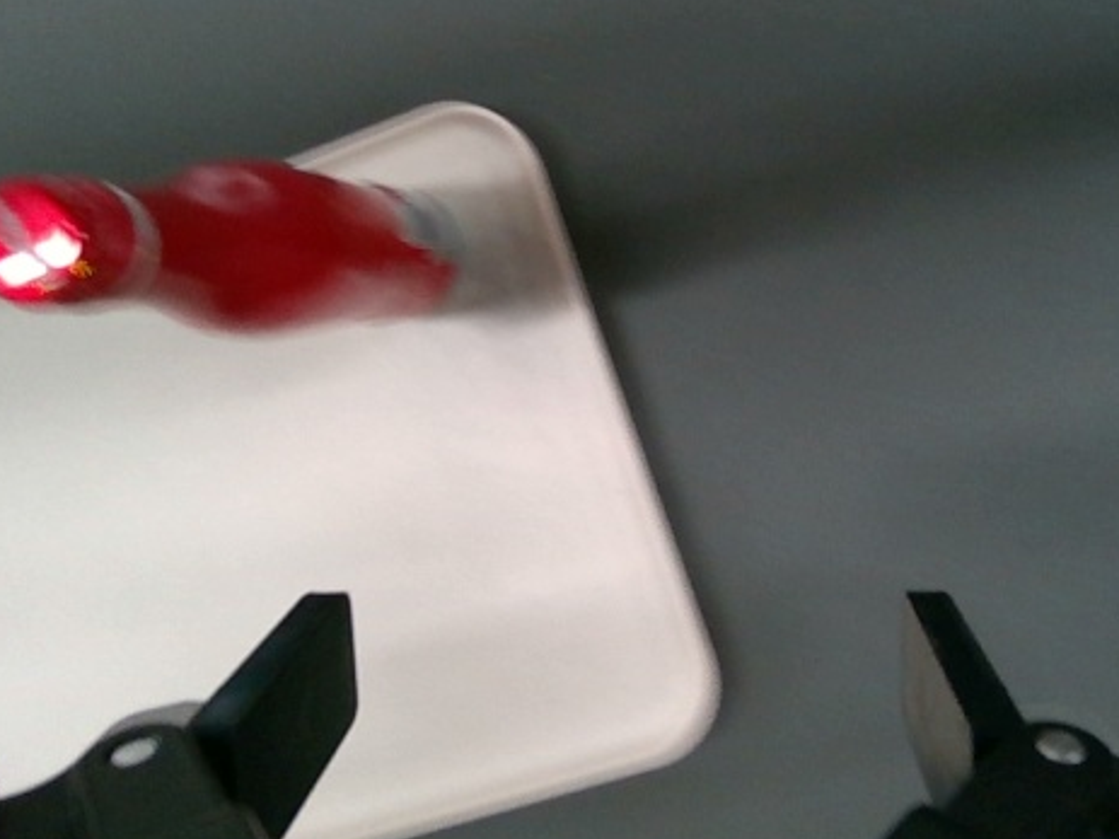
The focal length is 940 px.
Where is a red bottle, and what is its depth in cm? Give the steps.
Position in the image: (238, 242)
Edges: (210, 165), (210, 325)
Apparent span = 325 − 165 = 160 px
Physical span ≈ 3.8 cm
Depth = focal length × physical span ÷ apparent span = 940 × 3.8 ÷ 160 = 22.3 cm
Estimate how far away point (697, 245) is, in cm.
35.4
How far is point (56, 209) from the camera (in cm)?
16.7
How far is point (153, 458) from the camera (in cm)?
37.9
